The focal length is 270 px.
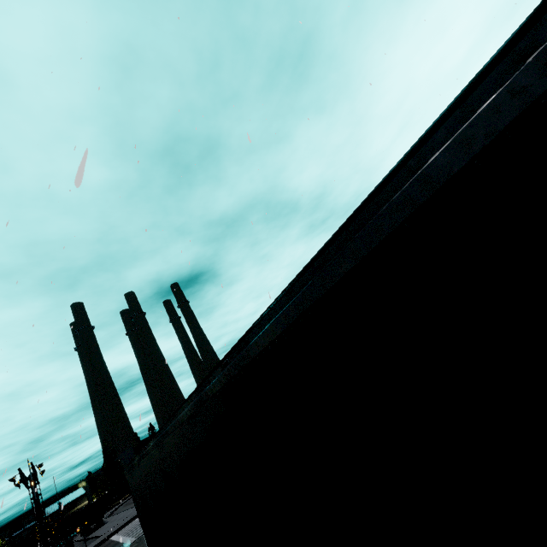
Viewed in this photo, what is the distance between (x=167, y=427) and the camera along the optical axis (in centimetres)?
504

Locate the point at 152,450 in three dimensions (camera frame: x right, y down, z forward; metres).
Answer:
(-2.67, 3.92, 6.05)

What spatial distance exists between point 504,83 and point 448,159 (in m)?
0.28

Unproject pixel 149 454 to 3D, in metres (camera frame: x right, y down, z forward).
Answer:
(-2.85, 4.17, 6.31)

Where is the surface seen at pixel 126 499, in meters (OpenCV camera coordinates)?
(-38.29, 59.05, 71.44)

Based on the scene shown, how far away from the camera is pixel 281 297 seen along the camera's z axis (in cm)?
212

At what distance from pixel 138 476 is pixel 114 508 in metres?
85.3

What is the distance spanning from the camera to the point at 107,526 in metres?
37.0

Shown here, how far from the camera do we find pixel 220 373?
2998mm

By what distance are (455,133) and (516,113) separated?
206 mm

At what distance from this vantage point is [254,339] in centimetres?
242

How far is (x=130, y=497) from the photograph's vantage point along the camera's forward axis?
240 feet

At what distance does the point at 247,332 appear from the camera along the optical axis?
2.50 m

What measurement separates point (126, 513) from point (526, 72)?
53.2m

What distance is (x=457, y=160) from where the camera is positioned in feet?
3.69

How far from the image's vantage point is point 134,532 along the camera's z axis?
21.6 metres
